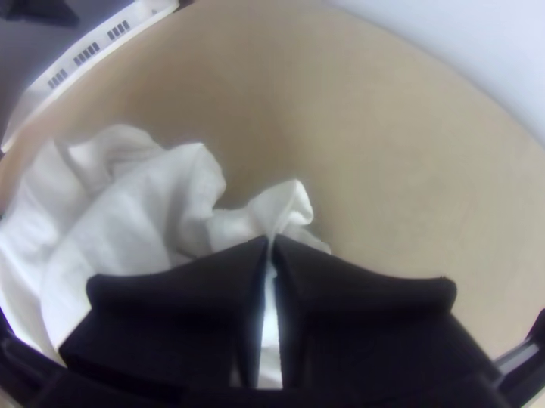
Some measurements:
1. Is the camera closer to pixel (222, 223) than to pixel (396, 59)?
yes
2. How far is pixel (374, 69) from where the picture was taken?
Looks like 24.4 centimeters.
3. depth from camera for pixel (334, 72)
I'd say 24.9 centimeters.
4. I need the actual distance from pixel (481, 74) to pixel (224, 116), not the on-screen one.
It comes to 39.9 centimeters.
